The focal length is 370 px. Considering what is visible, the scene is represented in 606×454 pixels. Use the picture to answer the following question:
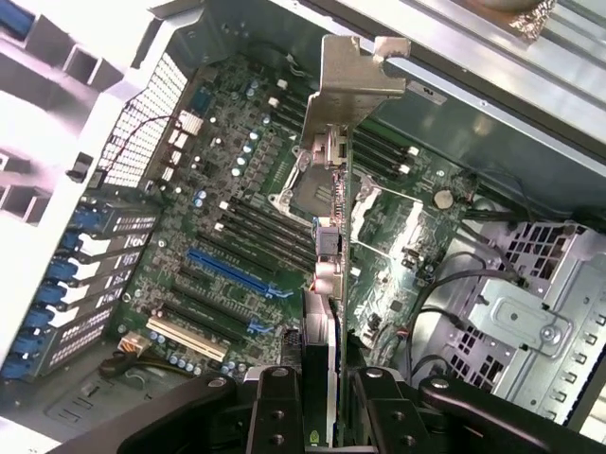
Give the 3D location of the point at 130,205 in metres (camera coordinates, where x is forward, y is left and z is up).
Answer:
(0.315, 0.146, 0.022)

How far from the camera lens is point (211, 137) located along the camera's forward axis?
0.38m

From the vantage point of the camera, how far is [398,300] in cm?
39.5

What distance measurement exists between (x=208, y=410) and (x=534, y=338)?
0.32 m

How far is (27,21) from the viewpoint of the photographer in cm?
34.7

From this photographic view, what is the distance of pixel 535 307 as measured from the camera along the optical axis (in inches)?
12.47

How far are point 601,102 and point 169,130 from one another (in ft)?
1.53

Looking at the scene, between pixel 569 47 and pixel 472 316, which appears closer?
pixel 472 316

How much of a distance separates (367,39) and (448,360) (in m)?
0.34

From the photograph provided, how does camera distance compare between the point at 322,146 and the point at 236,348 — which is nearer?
the point at 322,146

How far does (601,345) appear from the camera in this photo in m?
0.32

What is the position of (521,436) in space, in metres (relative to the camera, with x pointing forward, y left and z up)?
(0.079, -0.047, -0.044)

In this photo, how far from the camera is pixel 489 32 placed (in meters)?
0.41

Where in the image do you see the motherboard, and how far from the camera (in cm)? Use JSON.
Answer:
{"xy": [238, 162], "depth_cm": 37.7}

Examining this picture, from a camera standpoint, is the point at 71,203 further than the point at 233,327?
No

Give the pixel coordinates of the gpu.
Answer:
(327, 254)

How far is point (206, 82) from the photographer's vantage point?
1.224 feet

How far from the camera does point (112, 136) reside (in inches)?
9.52

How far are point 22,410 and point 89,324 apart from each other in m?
0.09
